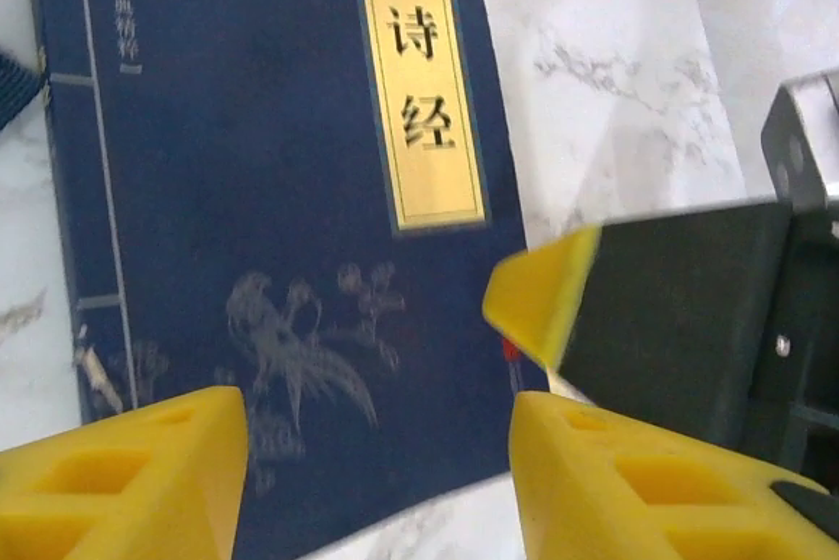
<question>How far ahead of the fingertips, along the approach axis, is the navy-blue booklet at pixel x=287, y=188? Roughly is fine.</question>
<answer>3 in</answer>
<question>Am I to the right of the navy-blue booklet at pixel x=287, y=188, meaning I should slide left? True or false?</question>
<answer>true</answer>
